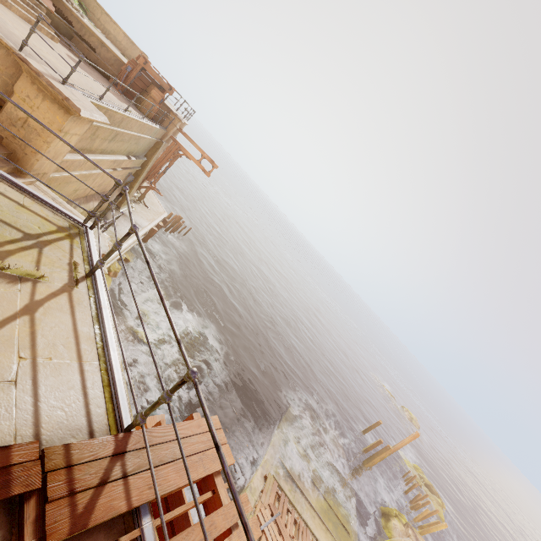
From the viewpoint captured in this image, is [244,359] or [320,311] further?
[320,311]

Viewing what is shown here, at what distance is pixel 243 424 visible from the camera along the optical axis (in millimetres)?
16062

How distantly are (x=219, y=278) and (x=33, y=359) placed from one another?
28.1 meters

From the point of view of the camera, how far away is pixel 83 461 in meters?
2.13

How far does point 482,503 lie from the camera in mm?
54312

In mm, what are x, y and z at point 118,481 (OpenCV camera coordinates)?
(-1247, 1733, 2223)

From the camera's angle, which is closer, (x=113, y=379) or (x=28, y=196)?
(x=113, y=379)

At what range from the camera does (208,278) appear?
91.7 feet

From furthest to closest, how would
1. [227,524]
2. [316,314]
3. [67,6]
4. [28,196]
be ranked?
1. [316,314]
2. [67,6]
3. [28,196]
4. [227,524]

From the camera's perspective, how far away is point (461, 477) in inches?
2260

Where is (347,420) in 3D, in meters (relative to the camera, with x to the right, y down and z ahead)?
(8.39, 16.45, 29.66)

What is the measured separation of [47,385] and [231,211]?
236 feet

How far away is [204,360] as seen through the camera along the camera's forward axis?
17219mm

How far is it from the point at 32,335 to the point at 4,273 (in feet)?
2.65

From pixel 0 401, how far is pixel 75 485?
2.89 feet

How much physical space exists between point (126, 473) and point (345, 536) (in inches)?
728

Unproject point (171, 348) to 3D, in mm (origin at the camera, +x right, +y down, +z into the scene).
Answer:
(-5539, 4361, 15086)

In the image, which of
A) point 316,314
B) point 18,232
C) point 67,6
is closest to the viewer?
point 18,232

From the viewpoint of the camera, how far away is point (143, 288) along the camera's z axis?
1816 cm

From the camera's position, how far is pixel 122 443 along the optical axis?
2.45 m

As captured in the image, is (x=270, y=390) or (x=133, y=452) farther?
(x=270, y=390)

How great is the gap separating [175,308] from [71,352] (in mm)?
17411

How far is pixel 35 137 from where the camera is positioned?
6680 mm
